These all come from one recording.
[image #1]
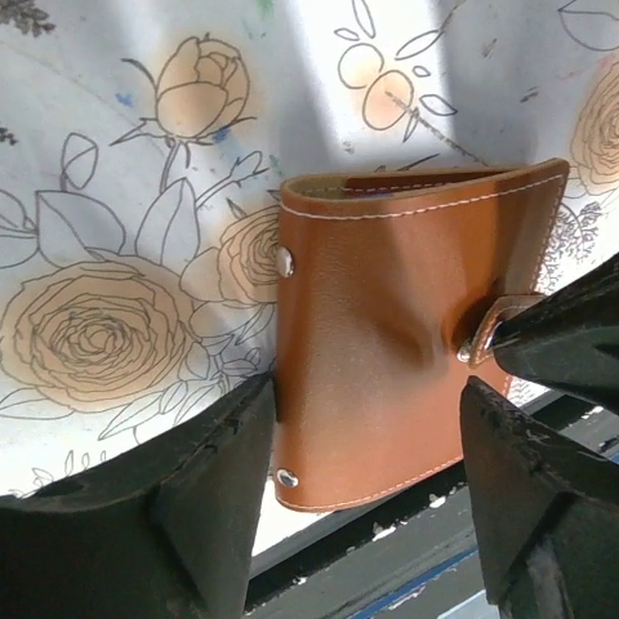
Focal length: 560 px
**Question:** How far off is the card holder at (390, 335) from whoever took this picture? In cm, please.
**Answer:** It's about 13.7 cm away.

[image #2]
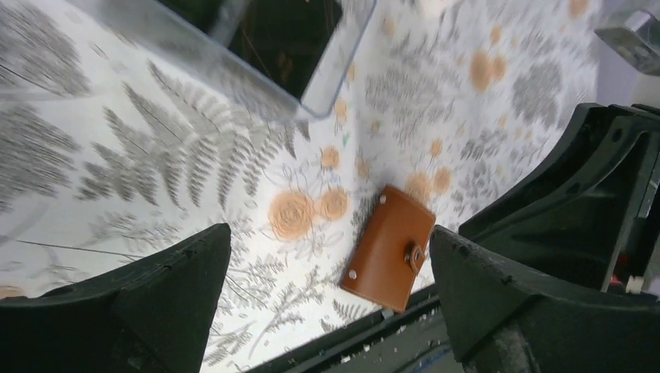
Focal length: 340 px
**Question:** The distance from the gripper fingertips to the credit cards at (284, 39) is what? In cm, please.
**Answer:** I estimate 16.7 cm.

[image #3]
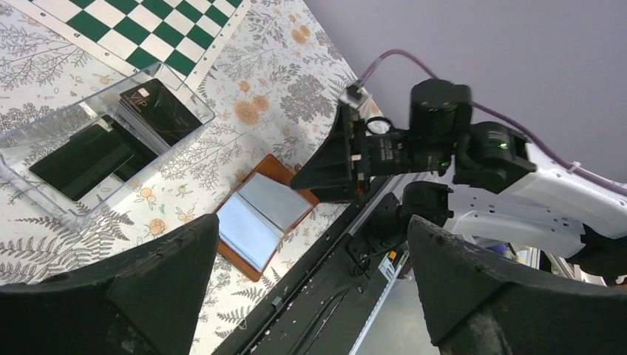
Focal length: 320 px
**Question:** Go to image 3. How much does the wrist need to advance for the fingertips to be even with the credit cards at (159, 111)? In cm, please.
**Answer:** Roughly 23.3 cm.

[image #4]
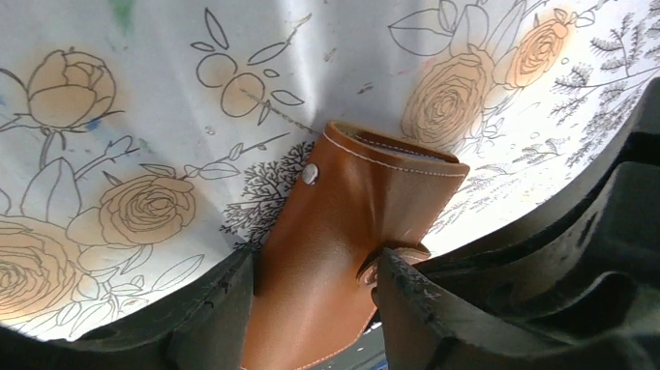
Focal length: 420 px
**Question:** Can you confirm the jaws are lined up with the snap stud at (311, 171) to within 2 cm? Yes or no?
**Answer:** no

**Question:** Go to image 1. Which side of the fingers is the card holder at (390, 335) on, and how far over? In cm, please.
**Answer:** 0.7 cm right, roughly.

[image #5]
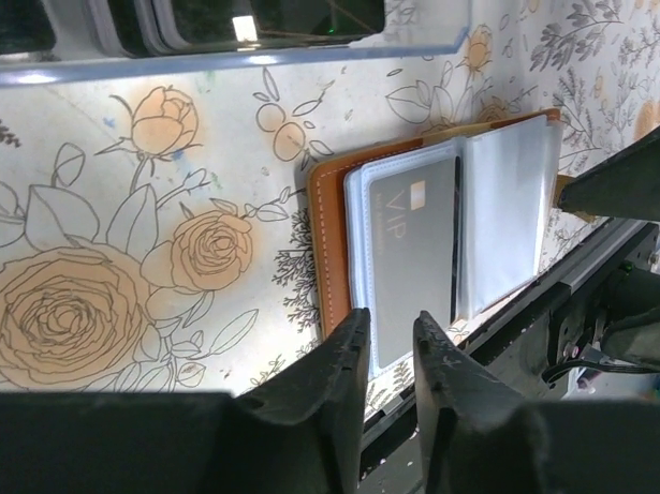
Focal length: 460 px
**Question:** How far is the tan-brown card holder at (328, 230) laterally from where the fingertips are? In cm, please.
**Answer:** Approximately 2.2 cm left.

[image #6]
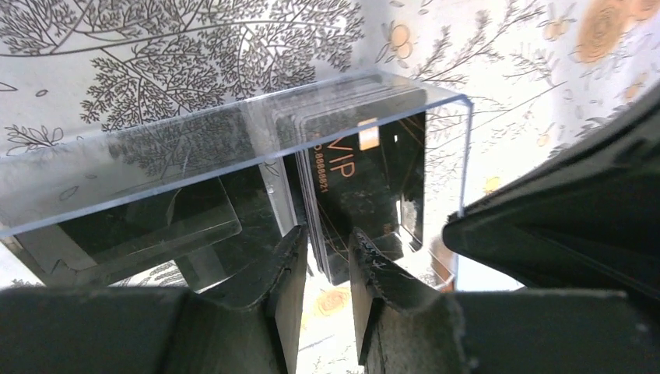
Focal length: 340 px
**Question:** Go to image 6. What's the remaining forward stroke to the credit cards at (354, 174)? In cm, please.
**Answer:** 1.2 cm forward.

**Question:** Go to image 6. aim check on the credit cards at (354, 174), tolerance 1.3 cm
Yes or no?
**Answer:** no

